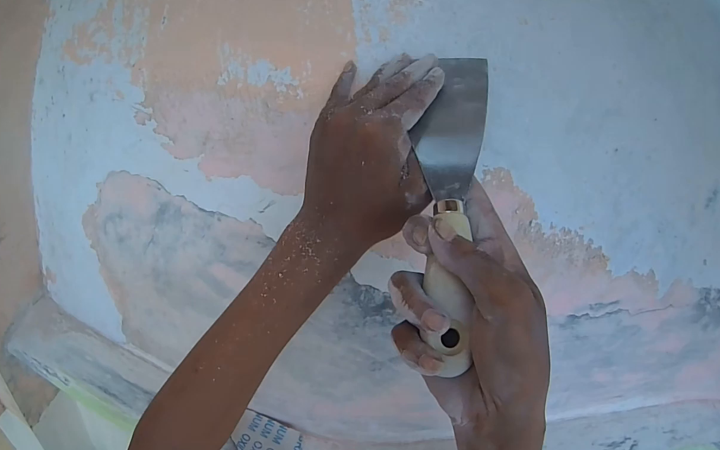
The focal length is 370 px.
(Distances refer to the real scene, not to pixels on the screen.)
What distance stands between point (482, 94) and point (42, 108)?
43.3cm

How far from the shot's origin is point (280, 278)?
229mm

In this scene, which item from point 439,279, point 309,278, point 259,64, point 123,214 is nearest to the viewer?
point 439,279

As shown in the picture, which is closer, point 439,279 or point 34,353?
point 439,279

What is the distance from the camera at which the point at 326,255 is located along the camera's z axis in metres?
0.225

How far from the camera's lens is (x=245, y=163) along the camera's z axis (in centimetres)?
29.5

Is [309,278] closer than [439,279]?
No

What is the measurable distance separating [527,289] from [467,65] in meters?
0.167

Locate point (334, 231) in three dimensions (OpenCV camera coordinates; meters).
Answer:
(-0.015, 0.004, 0.221)

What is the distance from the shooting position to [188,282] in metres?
0.352

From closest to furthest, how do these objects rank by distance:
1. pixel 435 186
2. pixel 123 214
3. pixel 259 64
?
pixel 435 186 < pixel 259 64 < pixel 123 214

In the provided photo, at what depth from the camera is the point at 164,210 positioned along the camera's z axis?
0.321m

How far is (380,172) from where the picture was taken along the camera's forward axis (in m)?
0.203

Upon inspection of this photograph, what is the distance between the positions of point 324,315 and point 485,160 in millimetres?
210

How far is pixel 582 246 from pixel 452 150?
0.609ft

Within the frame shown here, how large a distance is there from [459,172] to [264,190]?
171 millimetres

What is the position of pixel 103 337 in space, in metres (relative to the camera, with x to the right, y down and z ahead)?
(-0.362, 0.157, 0.408)

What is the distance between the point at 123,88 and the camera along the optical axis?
271 mm

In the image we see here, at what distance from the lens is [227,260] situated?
13.25 inches

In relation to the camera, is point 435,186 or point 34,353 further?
point 34,353

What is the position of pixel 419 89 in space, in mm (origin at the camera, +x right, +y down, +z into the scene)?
(39, -84, 215)

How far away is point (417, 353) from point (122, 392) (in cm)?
40.7

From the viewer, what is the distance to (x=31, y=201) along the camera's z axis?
32.3 cm
